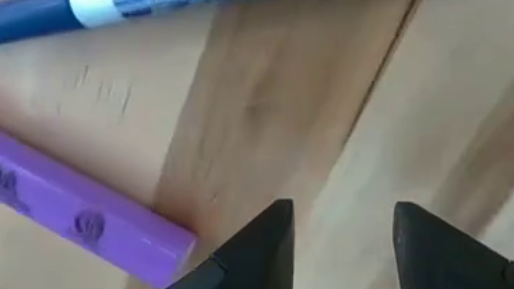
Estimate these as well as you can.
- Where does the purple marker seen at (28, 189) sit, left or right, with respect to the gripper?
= left
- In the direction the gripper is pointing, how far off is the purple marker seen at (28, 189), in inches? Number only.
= 0.8
